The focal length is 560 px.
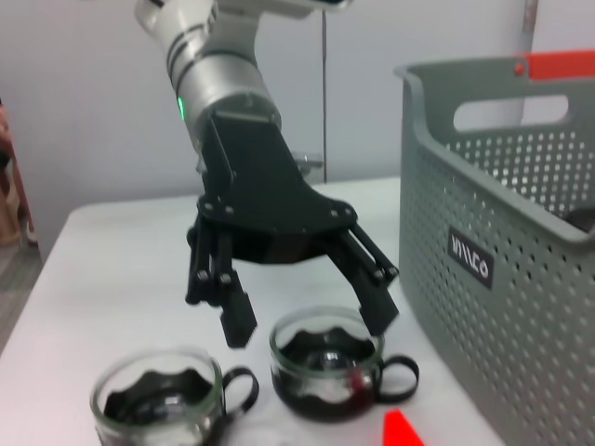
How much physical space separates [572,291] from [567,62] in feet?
1.023

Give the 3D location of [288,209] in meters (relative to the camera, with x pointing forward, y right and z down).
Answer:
(0.307, -0.008, -0.009)

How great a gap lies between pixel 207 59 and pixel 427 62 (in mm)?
188

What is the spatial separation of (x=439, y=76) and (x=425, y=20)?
28.9 cm

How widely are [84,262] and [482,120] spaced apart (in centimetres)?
55.4

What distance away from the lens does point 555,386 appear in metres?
0.279

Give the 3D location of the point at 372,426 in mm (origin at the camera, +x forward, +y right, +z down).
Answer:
(358, 44, 126)

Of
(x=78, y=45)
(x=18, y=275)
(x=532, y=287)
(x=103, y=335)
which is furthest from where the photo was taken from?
(x=18, y=275)

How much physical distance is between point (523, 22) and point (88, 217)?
60.0 cm

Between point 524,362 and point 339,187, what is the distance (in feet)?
1.496

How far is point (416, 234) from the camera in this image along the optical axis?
435 millimetres

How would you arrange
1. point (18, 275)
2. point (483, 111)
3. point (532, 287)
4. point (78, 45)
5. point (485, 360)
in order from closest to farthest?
point (532, 287)
point (485, 360)
point (78, 45)
point (483, 111)
point (18, 275)

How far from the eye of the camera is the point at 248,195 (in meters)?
0.307

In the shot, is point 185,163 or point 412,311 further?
point 185,163

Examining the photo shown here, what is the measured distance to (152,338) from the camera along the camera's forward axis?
44.9cm

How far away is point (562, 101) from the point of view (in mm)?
714

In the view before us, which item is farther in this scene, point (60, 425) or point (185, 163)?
point (185, 163)

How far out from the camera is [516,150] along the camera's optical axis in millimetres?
519

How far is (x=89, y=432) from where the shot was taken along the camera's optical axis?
1.185ft

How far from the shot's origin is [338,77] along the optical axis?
0.733m

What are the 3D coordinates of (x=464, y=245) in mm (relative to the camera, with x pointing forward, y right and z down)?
(349, 99, 12)

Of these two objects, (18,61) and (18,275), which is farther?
(18,275)

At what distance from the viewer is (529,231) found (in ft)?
0.914
